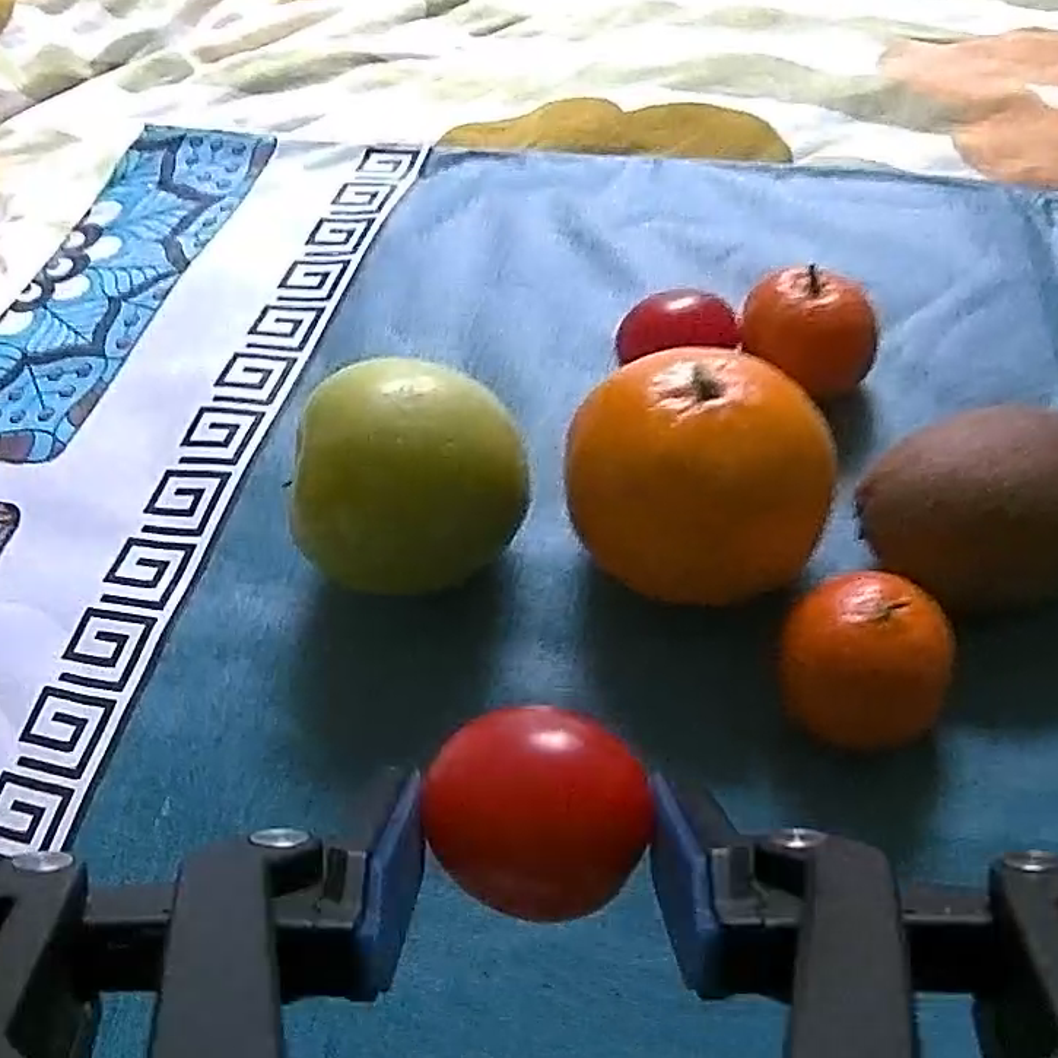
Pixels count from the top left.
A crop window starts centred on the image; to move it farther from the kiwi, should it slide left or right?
left

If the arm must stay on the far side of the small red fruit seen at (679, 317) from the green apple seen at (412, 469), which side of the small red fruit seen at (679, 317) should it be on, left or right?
right

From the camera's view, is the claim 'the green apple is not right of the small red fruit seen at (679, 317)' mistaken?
no

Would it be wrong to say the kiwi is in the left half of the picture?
yes

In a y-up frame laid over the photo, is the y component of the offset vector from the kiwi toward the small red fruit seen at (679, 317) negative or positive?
positive

